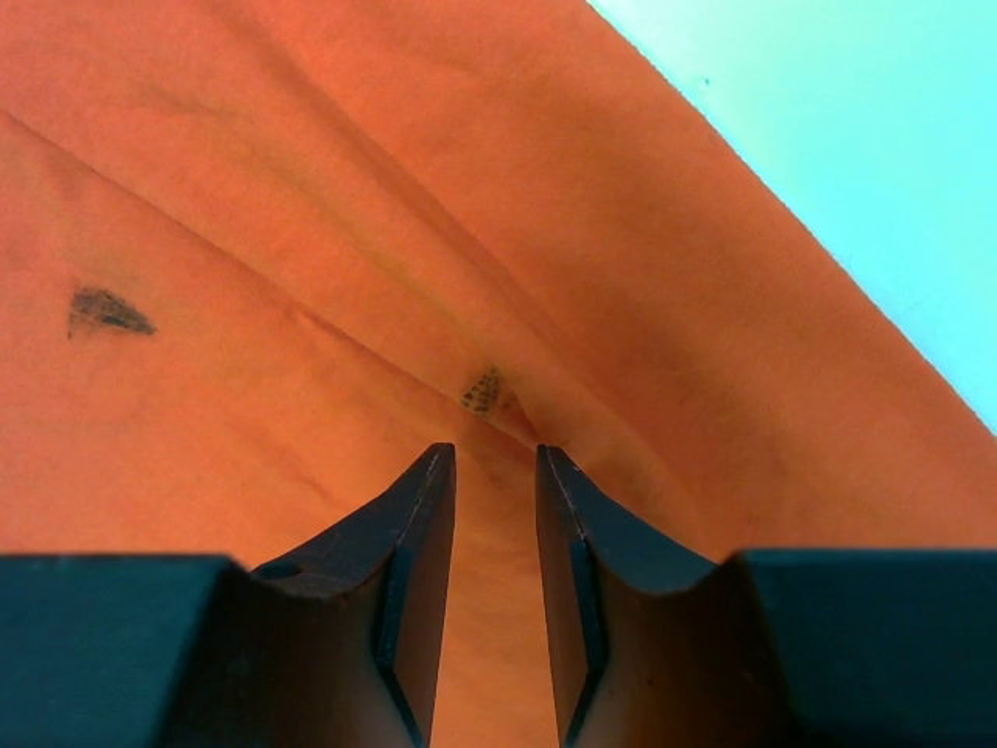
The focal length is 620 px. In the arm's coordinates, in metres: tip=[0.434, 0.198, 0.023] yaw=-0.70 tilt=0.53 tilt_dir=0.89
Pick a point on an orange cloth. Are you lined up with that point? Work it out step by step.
Orange cloth: pixel (365, 209)
Spot straight below the gripper: (494, 430)
Error right in the picture ≈ -0.030 m
Error up in the picture ≈ 0.057 m
Picture right, in the arm's axes = (cos(yaw), sin(yaw)) = (cos(-0.70), sin(-0.70)) = (0.765, -0.644)
Picture up, in the arm's axes = (-sin(yaw), cos(yaw)) = (0.644, 0.765)
Move = error right × picture right + error up × picture up = -0.030 × (0.765, -0.644) + 0.057 × (0.644, 0.765) = (0.014, 0.063) m
Goal = tip + move = (0.434, 0.198) + (0.014, 0.063) = (0.448, 0.261) m
Length of the move = √(0.014² + 0.063²) = 0.065 m
Lined up (within 0.02 m)? 0.065 ≥ 0.02, so no
